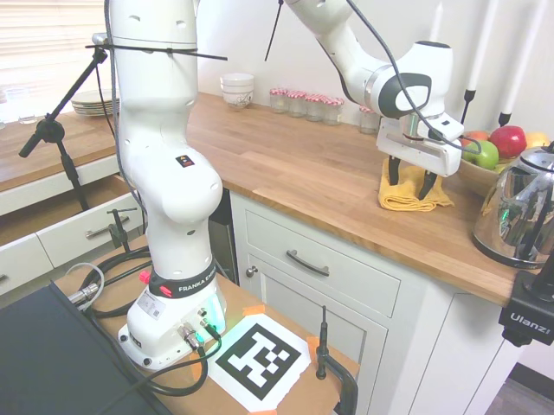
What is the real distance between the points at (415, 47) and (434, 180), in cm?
28.7
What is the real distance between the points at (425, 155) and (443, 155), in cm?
4.3
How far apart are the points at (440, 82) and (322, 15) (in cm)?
28.2
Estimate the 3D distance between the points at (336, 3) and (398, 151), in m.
0.391
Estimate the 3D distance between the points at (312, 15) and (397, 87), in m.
0.204
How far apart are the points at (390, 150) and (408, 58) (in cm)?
22.8
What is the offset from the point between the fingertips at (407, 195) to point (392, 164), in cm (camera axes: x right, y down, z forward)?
-4.1, -7.6, -1.3
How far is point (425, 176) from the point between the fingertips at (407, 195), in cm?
8.8
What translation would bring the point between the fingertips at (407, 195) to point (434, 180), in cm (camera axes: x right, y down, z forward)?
3.2, -3.2, -7.9
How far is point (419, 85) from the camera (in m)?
0.615
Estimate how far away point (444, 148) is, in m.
0.682
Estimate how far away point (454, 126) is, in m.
0.684
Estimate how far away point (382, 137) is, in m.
0.814
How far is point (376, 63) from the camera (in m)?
0.670
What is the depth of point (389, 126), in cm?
78.5
